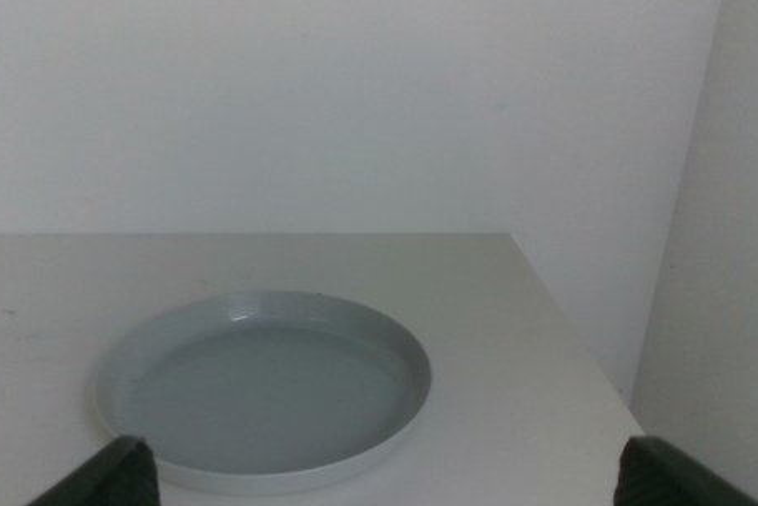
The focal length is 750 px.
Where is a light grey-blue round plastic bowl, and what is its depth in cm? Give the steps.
Location: (263, 383)
Opposite edges: (95, 392), (426, 392)
Apparent span = 426 - 95 = 331 px
Real span ≈ 18.2 cm
Distance from the camera = focal length * real span / apparent span = 750 * 18.2 / 331 = 41.2 cm
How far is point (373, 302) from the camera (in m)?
0.54
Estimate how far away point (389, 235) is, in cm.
65.2
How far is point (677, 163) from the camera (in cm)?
64.0
